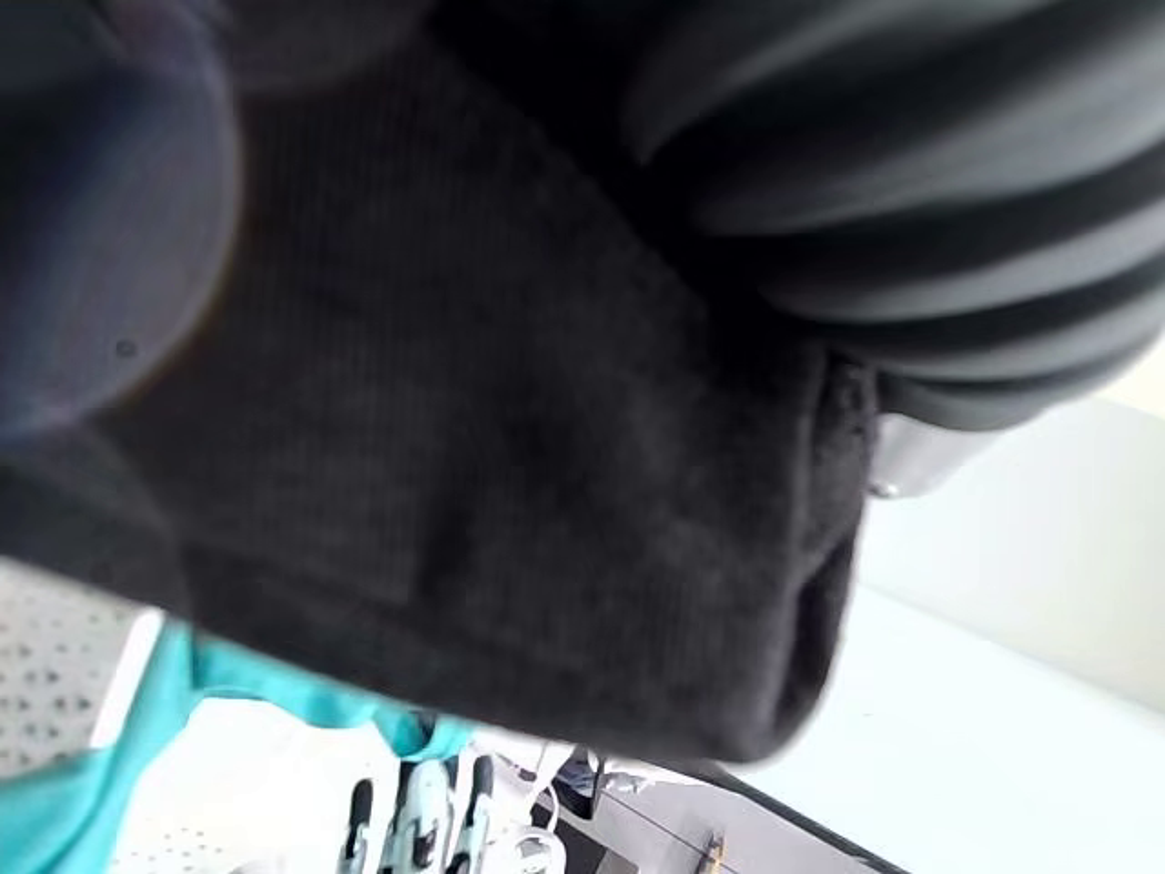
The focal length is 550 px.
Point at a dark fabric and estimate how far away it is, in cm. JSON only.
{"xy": [450, 456], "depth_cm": 7.0}
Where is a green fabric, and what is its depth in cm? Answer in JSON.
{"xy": [62, 811], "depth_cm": 13.9}
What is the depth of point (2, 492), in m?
0.065
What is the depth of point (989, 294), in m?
0.062
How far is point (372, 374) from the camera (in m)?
0.067
